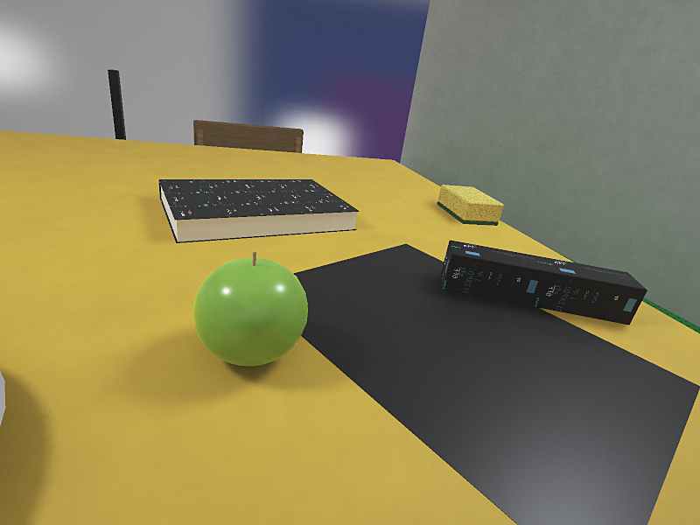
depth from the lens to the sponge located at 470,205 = 646 mm.
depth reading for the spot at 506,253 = 438 mm.
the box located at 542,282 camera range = 413 mm.
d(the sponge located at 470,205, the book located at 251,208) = 353 mm.
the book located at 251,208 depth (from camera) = 502 mm.
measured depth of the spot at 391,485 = 216 mm.
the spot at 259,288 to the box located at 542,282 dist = 304 mm.
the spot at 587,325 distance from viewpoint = 406 mm.
